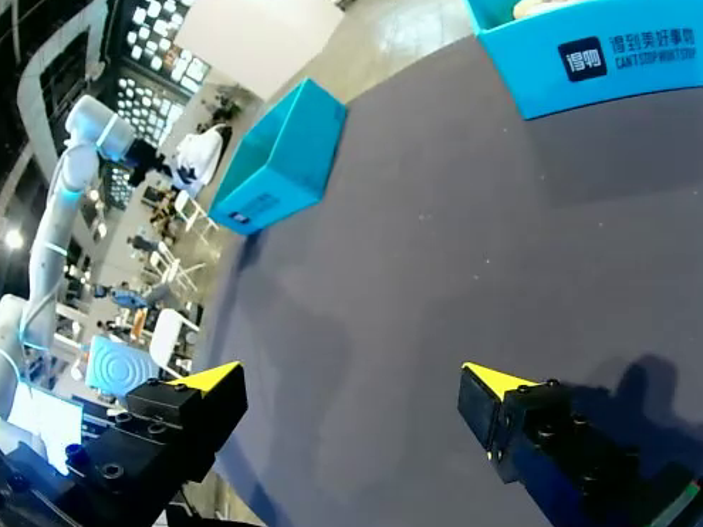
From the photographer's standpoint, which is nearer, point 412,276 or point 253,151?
point 412,276

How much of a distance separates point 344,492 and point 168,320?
66.55 inches

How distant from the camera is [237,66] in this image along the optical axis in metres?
4.867

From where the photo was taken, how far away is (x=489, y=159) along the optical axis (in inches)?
13.48

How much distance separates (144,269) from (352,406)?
6662 mm

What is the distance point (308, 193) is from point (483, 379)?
54.9 cm

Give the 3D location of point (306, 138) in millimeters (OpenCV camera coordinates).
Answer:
(-97, -267, 594)

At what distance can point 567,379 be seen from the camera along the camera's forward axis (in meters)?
0.195

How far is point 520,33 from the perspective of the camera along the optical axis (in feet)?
0.670

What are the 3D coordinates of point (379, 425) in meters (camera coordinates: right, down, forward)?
(0.033, 0.190, 0.314)

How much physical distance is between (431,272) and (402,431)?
0.621 feet

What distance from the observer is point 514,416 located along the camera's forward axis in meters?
0.065

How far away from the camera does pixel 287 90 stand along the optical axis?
16.001 feet

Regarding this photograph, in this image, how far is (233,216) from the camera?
0.742m

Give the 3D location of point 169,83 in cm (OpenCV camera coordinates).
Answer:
(-435.2, -428.0, 519.1)

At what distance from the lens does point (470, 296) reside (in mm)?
300

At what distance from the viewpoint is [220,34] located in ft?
13.676

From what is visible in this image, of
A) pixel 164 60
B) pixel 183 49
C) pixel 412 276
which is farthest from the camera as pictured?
pixel 164 60

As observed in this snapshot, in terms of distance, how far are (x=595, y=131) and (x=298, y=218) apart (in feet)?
1.893

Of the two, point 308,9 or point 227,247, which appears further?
point 308,9

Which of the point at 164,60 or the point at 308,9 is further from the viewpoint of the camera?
the point at 164,60

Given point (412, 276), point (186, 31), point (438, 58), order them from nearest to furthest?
point (412, 276)
point (438, 58)
point (186, 31)

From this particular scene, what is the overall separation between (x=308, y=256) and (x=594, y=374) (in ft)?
1.600
